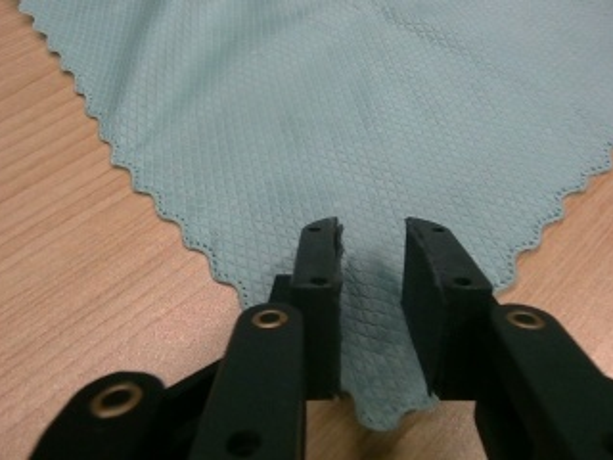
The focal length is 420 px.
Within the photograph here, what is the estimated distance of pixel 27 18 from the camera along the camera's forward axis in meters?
0.182

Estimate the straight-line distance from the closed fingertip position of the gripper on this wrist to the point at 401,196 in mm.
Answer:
25

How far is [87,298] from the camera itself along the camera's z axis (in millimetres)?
116

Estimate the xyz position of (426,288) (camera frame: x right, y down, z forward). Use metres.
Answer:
(0.023, 0.011, 0.078)

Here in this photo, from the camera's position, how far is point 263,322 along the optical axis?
69mm

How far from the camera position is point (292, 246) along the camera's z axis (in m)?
0.119

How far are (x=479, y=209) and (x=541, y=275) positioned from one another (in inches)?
0.99

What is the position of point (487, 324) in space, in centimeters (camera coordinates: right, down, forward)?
(3.0, 1.6, 6.7)

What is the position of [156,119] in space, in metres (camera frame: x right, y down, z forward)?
(-0.052, -0.038, 0.148)

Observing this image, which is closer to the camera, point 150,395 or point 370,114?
point 150,395

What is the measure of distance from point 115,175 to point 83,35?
0.256 ft

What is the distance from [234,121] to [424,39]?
0.083 metres

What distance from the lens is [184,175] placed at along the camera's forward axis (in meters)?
0.134

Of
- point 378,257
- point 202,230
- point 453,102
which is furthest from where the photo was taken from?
point 453,102

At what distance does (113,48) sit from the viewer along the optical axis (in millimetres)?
168

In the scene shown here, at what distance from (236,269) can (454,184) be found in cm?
7.1

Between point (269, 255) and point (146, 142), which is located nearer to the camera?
point (269, 255)

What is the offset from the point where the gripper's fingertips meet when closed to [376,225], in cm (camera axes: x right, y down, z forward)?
(0.1, -0.9, -0.7)

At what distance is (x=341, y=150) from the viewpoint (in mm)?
136

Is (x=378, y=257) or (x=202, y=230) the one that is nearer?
(x=378, y=257)

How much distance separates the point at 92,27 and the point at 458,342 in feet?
0.612

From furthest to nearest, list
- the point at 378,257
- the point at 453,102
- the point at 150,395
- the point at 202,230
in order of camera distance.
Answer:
the point at 453,102 → the point at 202,230 → the point at 378,257 → the point at 150,395

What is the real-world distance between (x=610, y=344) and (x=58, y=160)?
17.1 centimetres

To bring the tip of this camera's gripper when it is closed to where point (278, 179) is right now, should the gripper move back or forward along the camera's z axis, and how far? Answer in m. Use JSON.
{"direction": "forward", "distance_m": 0.019}

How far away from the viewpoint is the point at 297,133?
0.141 m

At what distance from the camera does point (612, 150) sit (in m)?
0.130

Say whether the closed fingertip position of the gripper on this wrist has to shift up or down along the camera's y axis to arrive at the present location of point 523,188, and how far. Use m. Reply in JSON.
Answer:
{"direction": "up", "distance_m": 0.020}
